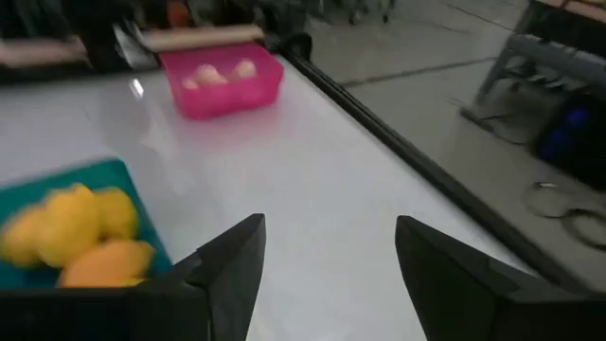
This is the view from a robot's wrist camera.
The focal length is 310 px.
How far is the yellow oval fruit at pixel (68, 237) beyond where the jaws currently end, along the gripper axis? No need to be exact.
Around 5 inches
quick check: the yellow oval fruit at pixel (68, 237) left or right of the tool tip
Left
